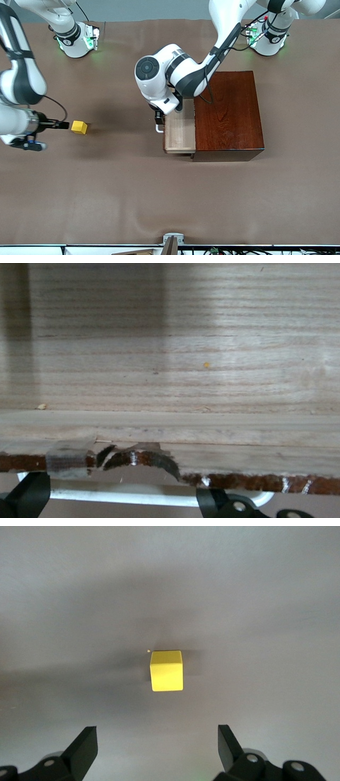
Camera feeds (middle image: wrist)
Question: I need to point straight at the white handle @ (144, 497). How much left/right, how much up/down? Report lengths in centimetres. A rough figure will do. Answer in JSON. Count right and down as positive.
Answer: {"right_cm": 1, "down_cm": 4}

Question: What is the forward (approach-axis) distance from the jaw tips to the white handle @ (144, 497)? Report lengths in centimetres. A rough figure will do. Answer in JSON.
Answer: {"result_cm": 4}

